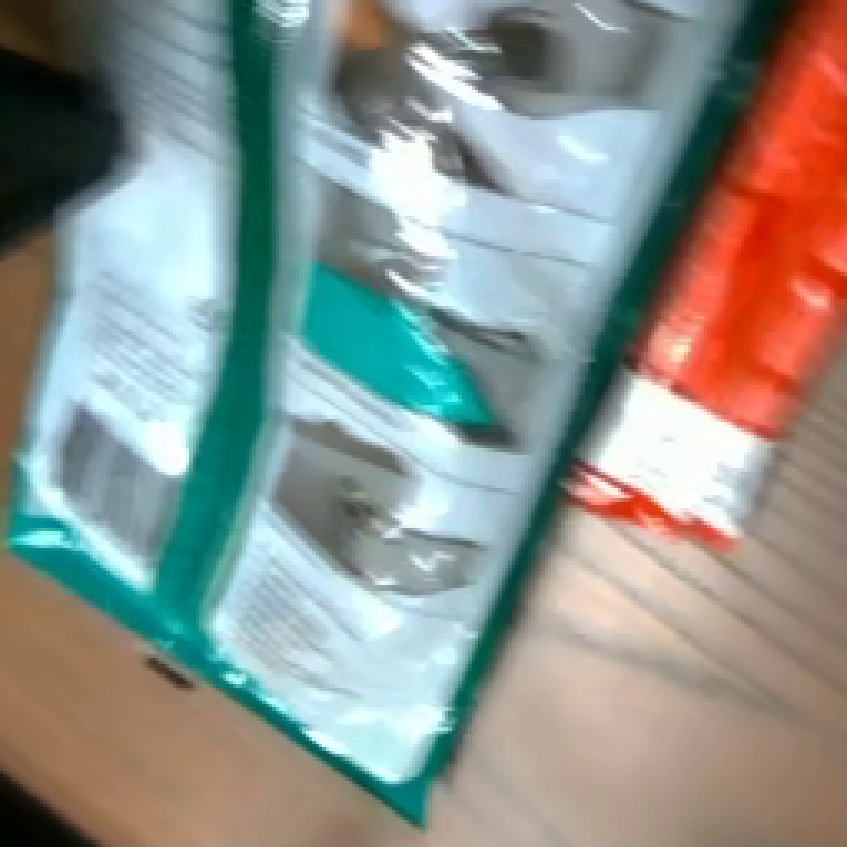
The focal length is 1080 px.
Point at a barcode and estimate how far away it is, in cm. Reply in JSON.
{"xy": [121, 493], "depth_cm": 27.2}
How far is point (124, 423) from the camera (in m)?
0.26
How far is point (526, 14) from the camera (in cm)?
18.3
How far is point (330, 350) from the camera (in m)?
0.22
